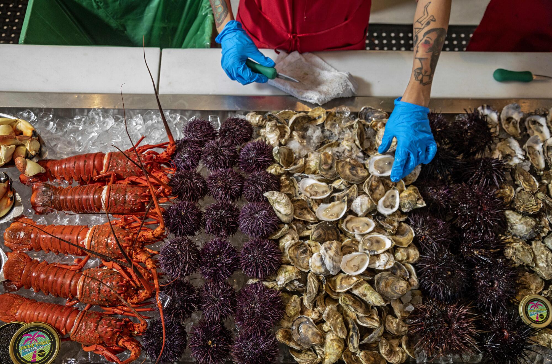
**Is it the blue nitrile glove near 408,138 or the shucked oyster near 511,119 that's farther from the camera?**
the shucked oyster

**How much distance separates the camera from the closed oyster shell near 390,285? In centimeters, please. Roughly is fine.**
89cm

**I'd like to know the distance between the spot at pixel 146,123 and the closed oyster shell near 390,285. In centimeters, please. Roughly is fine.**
75cm

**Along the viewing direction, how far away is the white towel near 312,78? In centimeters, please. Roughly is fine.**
118cm

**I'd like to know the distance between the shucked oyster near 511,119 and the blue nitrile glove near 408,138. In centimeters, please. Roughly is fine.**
38cm

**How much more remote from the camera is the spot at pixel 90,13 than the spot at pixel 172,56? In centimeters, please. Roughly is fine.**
30cm

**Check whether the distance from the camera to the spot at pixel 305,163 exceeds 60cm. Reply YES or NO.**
YES

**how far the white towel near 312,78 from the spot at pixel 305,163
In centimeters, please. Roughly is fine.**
29cm

